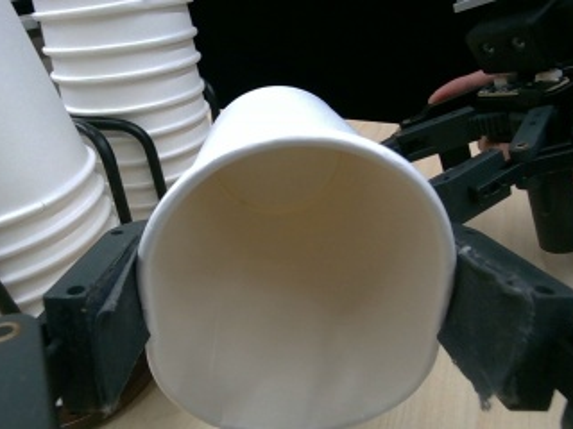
1. Which is the more faraway one, pixel column 509, row 63 or pixel column 348, row 251? Reply in plain English.
Measured from the camera, the farther of pixel column 509, row 63 and pixel column 348, row 251 is pixel column 509, row 63.
2. Is pixel column 287, row 249 out past 10 inches from the camera? (Y/N)
N.
3. which is deeper pixel column 441, row 256 or pixel column 246, row 319
Reply in plain English.
Of the pair pixel column 441, row 256 and pixel column 246, row 319, the one farther out is pixel column 246, row 319.
4. What is the depth value of pixel column 99, row 29? Reply in plain English.
Judging by eye, pixel column 99, row 29 is 7.1 inches from the camera.
5. Given 3 inches, is pixel column 59, row 202 nearer the camera than that? (Y/N)
N.
